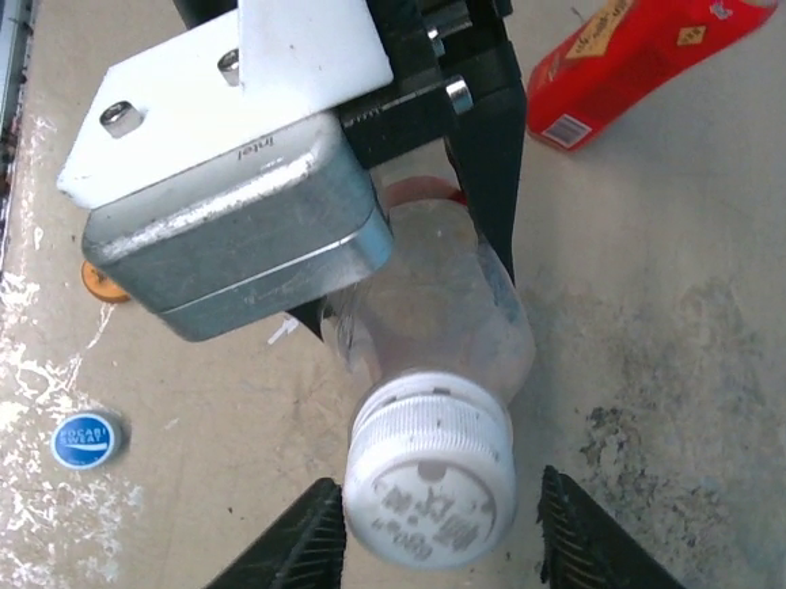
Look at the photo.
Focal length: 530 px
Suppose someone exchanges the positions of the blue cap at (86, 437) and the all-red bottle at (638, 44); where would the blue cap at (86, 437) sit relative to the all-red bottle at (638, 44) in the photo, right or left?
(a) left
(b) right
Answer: b
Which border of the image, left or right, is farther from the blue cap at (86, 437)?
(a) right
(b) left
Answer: a
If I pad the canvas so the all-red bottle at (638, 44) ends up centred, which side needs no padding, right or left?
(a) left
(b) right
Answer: a
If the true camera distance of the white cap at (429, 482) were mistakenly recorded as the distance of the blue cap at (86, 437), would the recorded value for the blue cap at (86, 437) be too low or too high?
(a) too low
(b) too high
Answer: a
